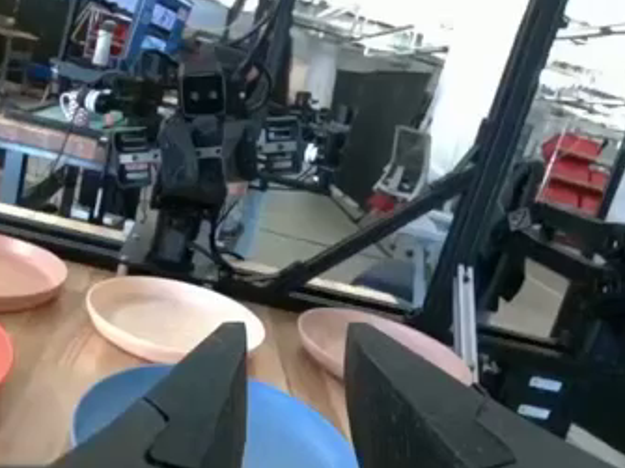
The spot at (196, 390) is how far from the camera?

0.08 m.

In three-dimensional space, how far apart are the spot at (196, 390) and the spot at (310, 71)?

5.18 m.

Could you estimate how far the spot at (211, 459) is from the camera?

0.06 m.

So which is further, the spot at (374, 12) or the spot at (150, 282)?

The spot at (374, 12).

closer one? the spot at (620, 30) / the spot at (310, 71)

The spot at (620, 30).

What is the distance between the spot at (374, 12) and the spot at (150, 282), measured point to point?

4.83 m.

